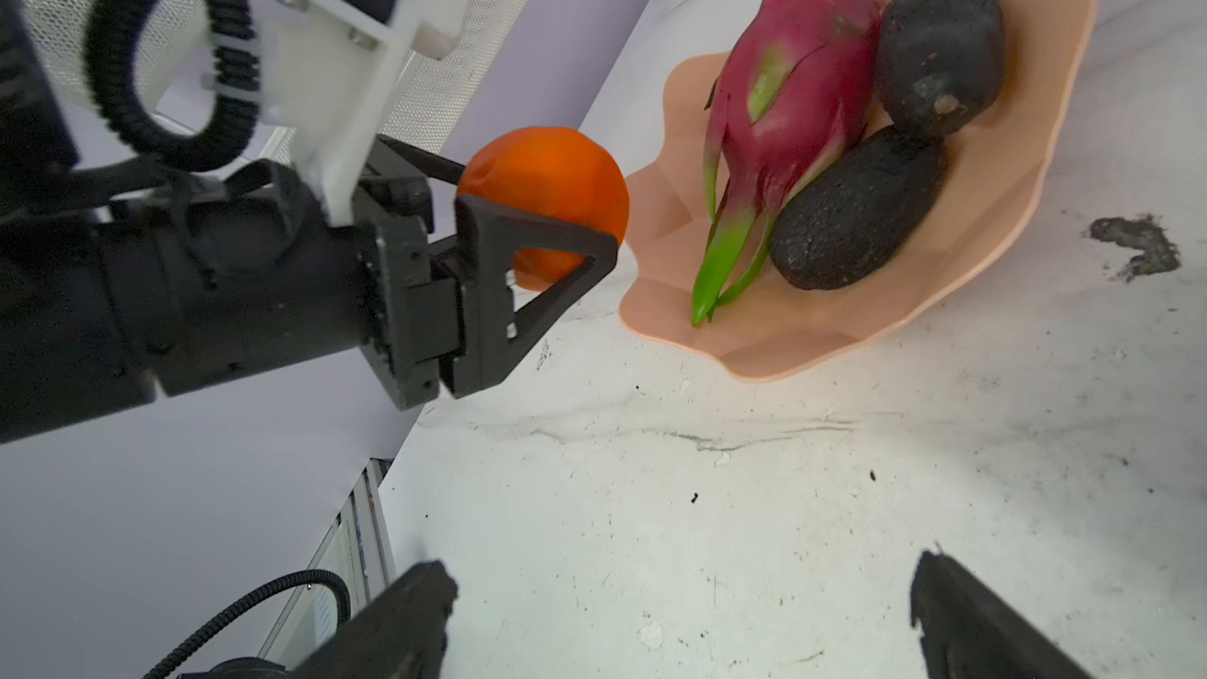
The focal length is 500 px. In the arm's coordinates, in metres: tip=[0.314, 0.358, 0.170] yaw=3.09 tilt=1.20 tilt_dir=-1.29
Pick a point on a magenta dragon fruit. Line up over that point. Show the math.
Magenta dragon fruit: pixel (794, 80)
Where the gripper would land: (925, 637)
Offset right in the image ≈ 0.022 m, after correcting for the viewing angle (in raw pixels, the point is left of the landing spot)
Offset up in the image ≈ 0.213 m
Image right, in the arm's axes = (cos(yaw), sin(yaw)) = (cos(3.09), sin(3.09)) = (-0.999, 0.052)
Image up, in the arm's axes = (-sin(yaw), cos(yaw)) = (-0.052, -0.999)
Move = offset right * image right + offset up * image up = 0.022 * (-0.999, 0.052) + 0.213 * (-0.052, -0.999) = (-0.033, -0.212) m
New position = tip + move = (0.314, 0.358) + (-0.033, -0.212) = (0.281, 0.146) m
Length of the move = sqrt((-0.033)^2 + (-0.212)^2) = 0.215 m
Lined up to begin with (within 0.02 m)? 0.215 >= 0.02, so no
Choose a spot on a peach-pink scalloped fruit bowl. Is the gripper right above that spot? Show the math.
Peach-pink scalloped fruit bowl: pixel (784, 328)
Where the gripper would land: (925, 637)
Offset right in the image ≈ -0.022 m
Offset up in the image ≈ 0.120 m
Image right, in the arm's axes = (cos(yaw), sin(yaw)) = (cos(3.09), sin(3.09)) = (-0.999, 0.052)
Image up, in the arm's axes = (-sin(yaw), cos(yaw)) = (-0.052, -0.999)
Move = offset right * image right + offset up * image up = -0.022 * (-0.999, 0.052) + 0.120 * (-0.052, -0.999) = (0.016, -0.121) m
New position = tip + move = (0.314, 0.358) + (0.016, -0.121) = (0.330, 0.237) m
Length of the move = sqrt(0.016^2 + (-0.121)^2) = 0.122 m
Lined up (within 0.02 m)? 0.122 >= 0.02, so no
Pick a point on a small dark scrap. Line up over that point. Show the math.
Small dark scrap: pixel (1137, 233)
Where the gripper would land: (925, 637)
Offset right in the image ≈ 0.117 m
Offset up in the image ≈ 0.125 m
Image right, in the arm's axes = (cos(yaw), sin(yaw)) = (cos(3.09), sin(3.09)) = (-0.999, 0.052)
Image up, in the arm's axes = (-sin(yaw), cos(yaw)) = (-0.052, -0.999)
Move = offset right * image right + offset up * image up = 0.117 * (-0.999, 0.052) + 0.125 * (-0.052, -0.999) = (-0.123, -0.119) m
New position = tip + move = (0.314, 0.358) + (-0.123, -0.119) = (0.191, 0.239) m
Length of the move = sqrt((-0.123)^2 + (-0.119)^2) = 0.171 m
Lined up to begin with (within 0.02 m)? 0.171 >= 0.02, so no
